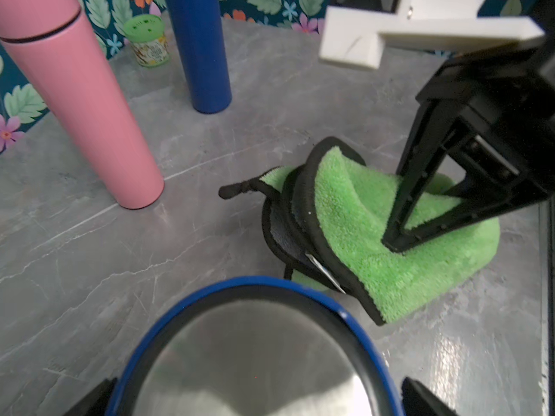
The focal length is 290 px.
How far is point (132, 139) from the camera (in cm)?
30.6
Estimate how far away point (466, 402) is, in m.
0.243
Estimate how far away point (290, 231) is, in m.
0.187
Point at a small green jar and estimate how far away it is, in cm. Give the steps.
Pixel: (145, 27)
Edges: (129, 44), (165, 36)
Size in pixels = √((165 − 129)² + (44 − 36)²) = 37 px
True size ≈ 6.2 cm
Depth = focal length × true size / size in pixels = 290 × 6.2 / 37 = 48.6 cm
